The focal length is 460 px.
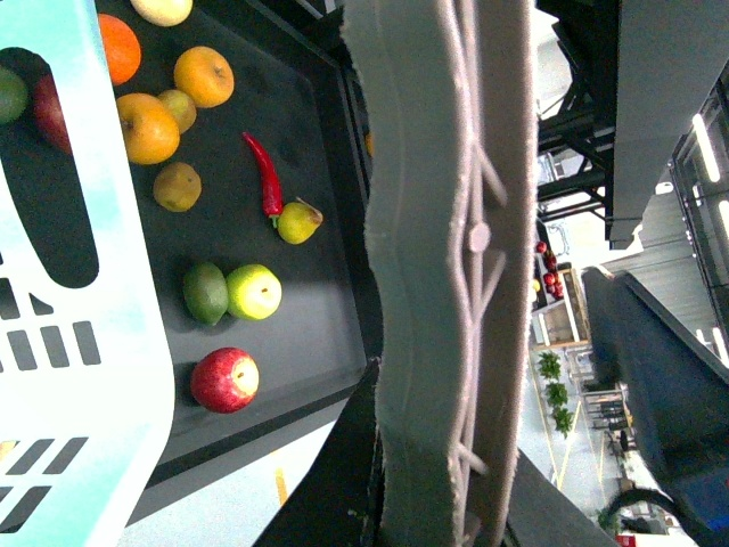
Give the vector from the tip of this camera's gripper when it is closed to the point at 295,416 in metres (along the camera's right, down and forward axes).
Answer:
(-0.109, 0.182, 0.567)

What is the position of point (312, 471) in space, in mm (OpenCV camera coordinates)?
(-7, 28, 67)

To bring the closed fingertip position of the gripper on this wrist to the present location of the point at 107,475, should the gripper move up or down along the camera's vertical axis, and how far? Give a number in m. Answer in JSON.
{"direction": "down", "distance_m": 0.067}

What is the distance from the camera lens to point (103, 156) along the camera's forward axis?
20.5 cm

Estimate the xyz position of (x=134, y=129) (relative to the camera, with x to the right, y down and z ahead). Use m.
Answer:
(-0.255, -0.166, 0.503)

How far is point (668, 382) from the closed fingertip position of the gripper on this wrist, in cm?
13.8

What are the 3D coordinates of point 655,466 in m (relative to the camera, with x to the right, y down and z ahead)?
(0.116, 0.075, 0.179)

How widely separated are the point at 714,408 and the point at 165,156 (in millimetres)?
559

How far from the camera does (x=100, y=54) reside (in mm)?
195

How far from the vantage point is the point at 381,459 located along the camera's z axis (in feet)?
0.226

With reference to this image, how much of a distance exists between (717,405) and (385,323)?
175 mm

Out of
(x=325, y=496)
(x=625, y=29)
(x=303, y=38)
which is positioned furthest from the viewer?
(x=303, y=38)

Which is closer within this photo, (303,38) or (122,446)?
(122,446)

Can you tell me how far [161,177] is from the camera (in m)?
0.561

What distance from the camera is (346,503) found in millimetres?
62

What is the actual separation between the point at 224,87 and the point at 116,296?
1.697 ft

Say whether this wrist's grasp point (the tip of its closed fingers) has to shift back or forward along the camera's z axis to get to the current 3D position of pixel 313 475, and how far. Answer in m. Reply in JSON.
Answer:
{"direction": "back", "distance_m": 0.036}

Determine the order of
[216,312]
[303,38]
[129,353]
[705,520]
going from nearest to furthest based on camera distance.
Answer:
[705,520]
[129,353]
[216,312]
[303,38]

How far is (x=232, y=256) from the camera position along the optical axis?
667mm

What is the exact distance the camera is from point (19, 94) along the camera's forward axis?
16.26 inches

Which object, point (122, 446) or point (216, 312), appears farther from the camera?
point (216, 312)

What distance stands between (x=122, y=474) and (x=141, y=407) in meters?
0.034

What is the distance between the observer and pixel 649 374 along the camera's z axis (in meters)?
0.180

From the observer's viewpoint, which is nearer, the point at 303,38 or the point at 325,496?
the point at 325,496

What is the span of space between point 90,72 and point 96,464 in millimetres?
176

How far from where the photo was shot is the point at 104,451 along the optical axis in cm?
21.2

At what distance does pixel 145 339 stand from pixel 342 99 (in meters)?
0.856
